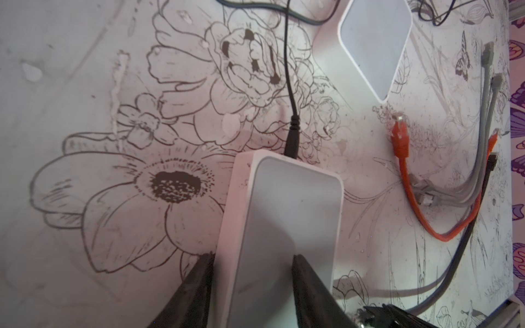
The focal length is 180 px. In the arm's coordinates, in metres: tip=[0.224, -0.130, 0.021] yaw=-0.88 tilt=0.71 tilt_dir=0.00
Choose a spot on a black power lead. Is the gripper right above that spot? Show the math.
Black power lead: at (292, 136)
Where the gripper would land: (250, 266)
Gap right in the image: about 0.028 m
Gap up in the image: about 0.065 m
Image right, in the arm's axes = (cos(yaw), sin(yaw)) = (cos(-0.88), sin(-0.88)) = (0.637, -0.771)
Image up, in the arm's axes = (-sin(yaw), cos(yaw)) = (0.771, 0.637)
Move = gap right * image right + gap up * image up = 0.028 * (0.637, -0.771) + 0.065 * (0.771, 0.637) = (0.068, 0.020) m
Target = tip + move = (0.224, -0.130) + (0.068, 0.020) = (0.292, -0.110) m
Distance to move = sqrt(0.068^2 + 0.020^2) = 0.071 m
Lined up (within 0.02 m)? 0.071 >= 0.02, so no
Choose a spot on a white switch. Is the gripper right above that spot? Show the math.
White switch: at (286, 204)
Where the gripper would land: (250, 266)
Gap right in the image: about 0.013 m
Gap up in the image: about 0.030 m
Image right, in the arm's axes = (cos(yaw), sin(yaw)) = (cos(-0.88), sin(-0.88)) = (0.637, -0.771)
Image up, in the arm's axes = (-sin(yaw), cos(yaw)) = (0.771, 0.637)
Move = gap right * image right + gap up * image up = 0.013 * (0.637, -0.771) + 0.030 * (0.771, 0.637) = (0.031, 0.009) m
Target = tip + move = (0.224, -0.130) + (0.031, 0.009) = (0.255, -0.121) m
Distance to move = sqrt(0.031^2 + 0.009^2) = 0.032 m
Lined up (within 0.02 m)? 0.032 >= 0.02, so no
